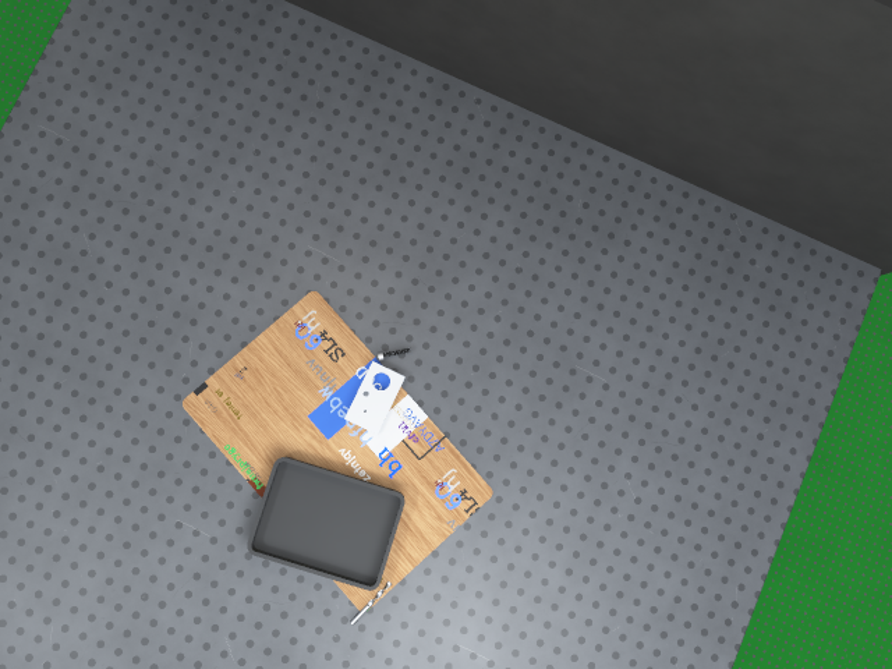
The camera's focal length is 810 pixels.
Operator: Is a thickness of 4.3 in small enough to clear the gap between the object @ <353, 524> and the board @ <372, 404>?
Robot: nope
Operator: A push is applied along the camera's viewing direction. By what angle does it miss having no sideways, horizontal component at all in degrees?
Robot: 7
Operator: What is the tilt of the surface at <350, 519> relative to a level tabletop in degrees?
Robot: 0
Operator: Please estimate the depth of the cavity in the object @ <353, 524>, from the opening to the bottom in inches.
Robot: 0.7
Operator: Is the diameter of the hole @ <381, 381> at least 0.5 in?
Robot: yep
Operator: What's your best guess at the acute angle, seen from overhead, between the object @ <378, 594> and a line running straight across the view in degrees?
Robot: 45
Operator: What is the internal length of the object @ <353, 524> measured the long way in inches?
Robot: 6.5
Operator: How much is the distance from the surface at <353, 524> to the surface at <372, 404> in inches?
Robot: 6.2
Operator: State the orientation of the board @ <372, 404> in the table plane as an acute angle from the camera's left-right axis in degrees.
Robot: 65
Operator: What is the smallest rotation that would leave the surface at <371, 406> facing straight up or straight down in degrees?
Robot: 2
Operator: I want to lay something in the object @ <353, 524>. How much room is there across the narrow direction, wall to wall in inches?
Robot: 4.7
